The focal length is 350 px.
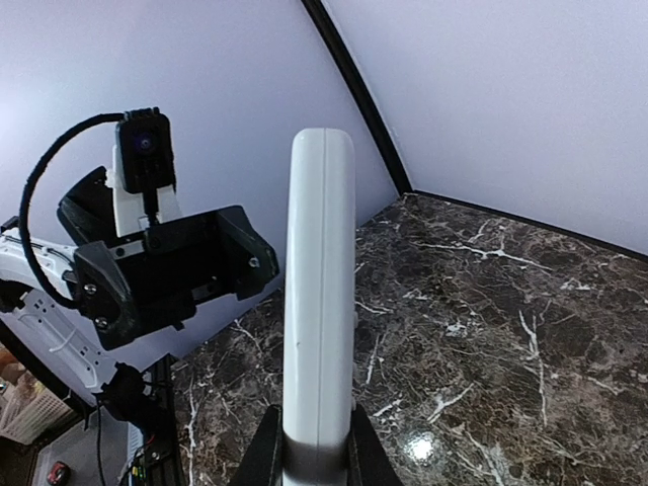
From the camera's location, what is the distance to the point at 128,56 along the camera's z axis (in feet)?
1.813

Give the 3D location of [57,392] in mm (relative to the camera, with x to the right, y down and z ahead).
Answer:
(-628, 363, 633)

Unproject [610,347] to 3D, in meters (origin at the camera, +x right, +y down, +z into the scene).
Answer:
(0.341, 0.120, 0.286)

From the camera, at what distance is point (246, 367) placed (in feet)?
1.940

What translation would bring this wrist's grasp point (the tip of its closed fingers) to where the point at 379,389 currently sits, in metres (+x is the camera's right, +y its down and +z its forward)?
(0.086, 0.140, 0.333)

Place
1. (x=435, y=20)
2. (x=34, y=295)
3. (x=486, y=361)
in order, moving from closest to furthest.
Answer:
1. (x=486, y=361)
2. (x=34, y=295)
3. (x=435, y=20)

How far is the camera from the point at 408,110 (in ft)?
2.251

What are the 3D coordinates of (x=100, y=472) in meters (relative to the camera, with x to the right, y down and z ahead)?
(-0.423, 0.453, 0.494)

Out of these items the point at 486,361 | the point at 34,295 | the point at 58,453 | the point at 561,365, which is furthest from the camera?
the point at 58,453

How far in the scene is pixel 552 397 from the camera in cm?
29.1

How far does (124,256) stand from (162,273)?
2.9 cm

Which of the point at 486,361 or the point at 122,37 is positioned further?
the point at 122,37

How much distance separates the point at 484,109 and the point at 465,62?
0.086 metres

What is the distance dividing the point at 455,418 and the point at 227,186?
59.7 centimetres

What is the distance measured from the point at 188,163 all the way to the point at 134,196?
479 mm

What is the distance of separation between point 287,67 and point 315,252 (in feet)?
2.388

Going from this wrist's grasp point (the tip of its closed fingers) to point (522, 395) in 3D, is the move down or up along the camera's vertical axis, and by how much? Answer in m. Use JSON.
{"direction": "down", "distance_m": 0.117}

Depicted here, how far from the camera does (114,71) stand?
1.806 feet

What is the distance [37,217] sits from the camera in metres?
0.554

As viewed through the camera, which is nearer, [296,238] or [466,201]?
[296,238]

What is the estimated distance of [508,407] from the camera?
31.3 cm

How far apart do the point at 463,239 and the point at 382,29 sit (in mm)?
431

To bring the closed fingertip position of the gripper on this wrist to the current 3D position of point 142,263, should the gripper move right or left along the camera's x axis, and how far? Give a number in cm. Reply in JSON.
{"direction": "left", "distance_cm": 11.6}

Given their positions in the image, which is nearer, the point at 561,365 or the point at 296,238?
the point at 296,238

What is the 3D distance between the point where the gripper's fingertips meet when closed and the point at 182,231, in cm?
16.9

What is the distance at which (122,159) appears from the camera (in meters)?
0.192

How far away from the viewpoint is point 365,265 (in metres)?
0.676
